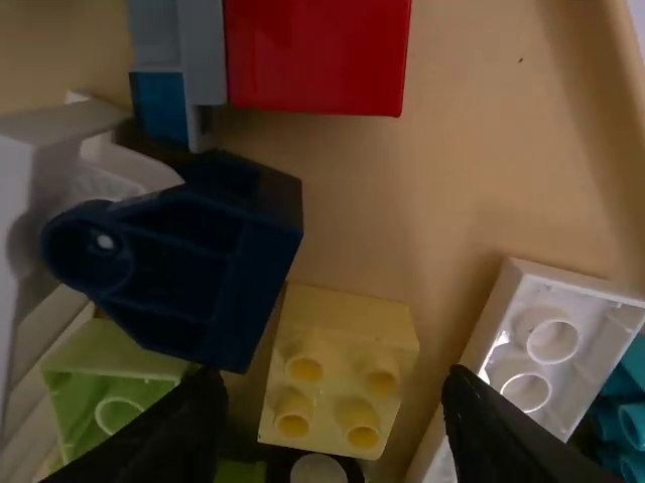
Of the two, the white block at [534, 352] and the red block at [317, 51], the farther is the white block.
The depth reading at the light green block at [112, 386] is 0.086 m.
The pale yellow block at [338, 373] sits 0.090 m from the camera.
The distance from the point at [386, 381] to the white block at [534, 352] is 0.040 m.
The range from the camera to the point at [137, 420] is 0.065 m.
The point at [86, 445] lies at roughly 0.089 m from the camera.
